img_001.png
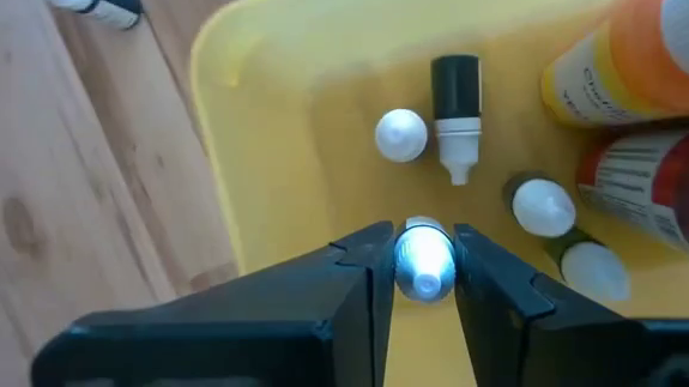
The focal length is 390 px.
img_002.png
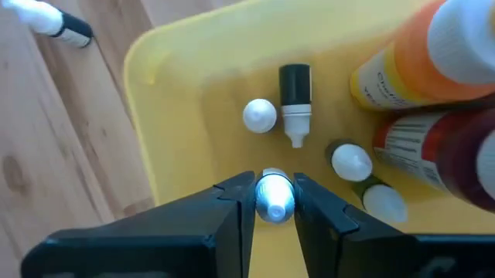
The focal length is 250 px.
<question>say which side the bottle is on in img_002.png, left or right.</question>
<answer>Right</answer>
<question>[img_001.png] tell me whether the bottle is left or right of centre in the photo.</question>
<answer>Right</answer>
